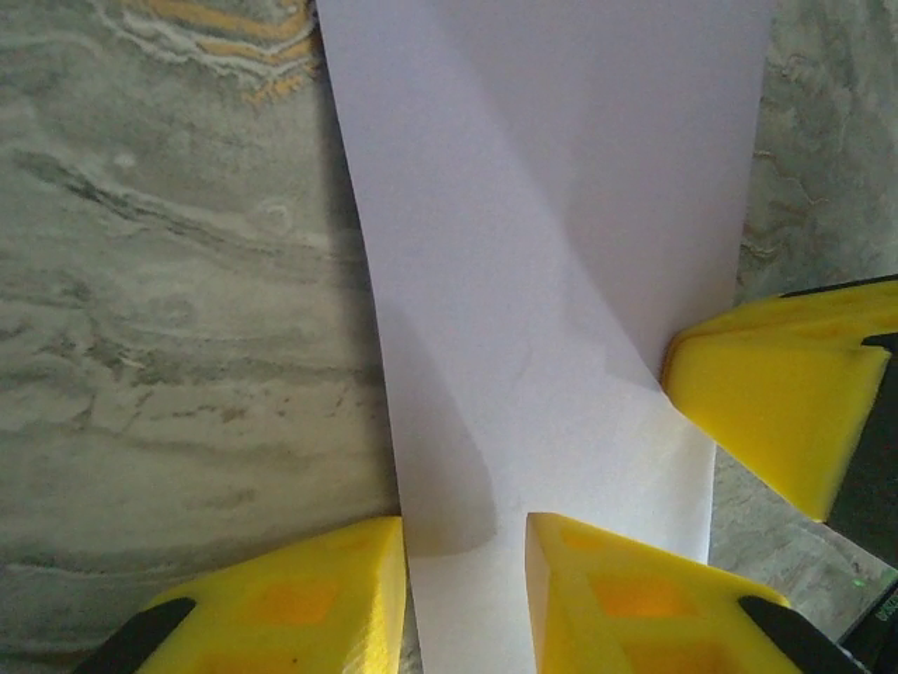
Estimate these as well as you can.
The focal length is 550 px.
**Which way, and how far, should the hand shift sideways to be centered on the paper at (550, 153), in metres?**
right by 0.014 m

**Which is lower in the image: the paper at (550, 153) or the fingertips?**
the fingertips

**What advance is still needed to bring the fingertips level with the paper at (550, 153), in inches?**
1.1 in

